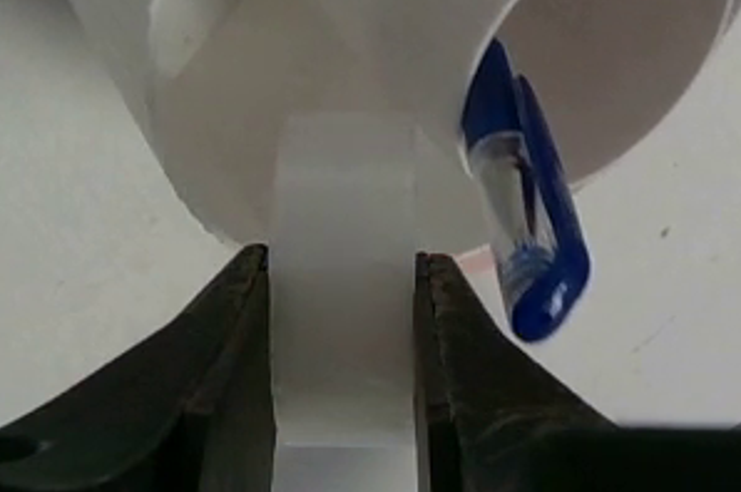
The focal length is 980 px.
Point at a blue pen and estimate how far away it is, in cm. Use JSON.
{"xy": [538, 242], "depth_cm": 13.2}
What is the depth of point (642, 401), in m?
0.660
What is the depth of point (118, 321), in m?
0.332
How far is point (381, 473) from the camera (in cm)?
51.6
